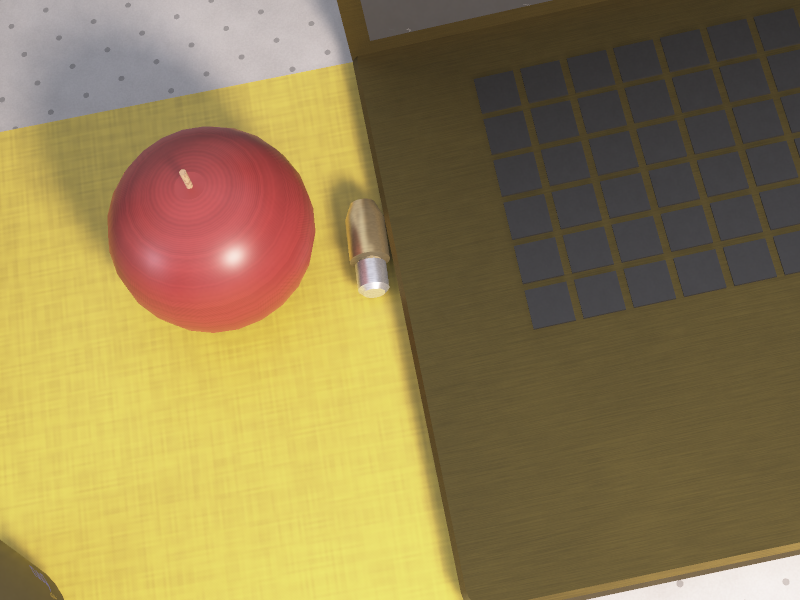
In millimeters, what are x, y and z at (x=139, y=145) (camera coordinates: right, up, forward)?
(-108, 64, 656)

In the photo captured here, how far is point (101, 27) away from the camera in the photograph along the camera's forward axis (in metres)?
0.682

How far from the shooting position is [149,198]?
56.5 cm

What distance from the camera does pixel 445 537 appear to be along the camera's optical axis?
57.5cm

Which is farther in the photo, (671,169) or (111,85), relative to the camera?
(111,85)

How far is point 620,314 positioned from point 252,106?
0.591 ft

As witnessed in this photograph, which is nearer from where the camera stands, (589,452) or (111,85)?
(589,452)

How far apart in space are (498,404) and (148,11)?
240mm

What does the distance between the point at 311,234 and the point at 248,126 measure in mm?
85

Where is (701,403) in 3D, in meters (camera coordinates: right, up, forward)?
(0.109, -0.037, 0.572)

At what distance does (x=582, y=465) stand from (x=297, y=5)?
24.0cm

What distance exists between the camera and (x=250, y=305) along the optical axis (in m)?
0.575

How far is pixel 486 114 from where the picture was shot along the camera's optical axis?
0.629m

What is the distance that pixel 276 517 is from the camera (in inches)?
23.06

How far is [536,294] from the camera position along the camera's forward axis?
59.5 cm

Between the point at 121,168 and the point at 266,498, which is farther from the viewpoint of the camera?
the point at 121,168

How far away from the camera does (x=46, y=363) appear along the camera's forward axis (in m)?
0.621
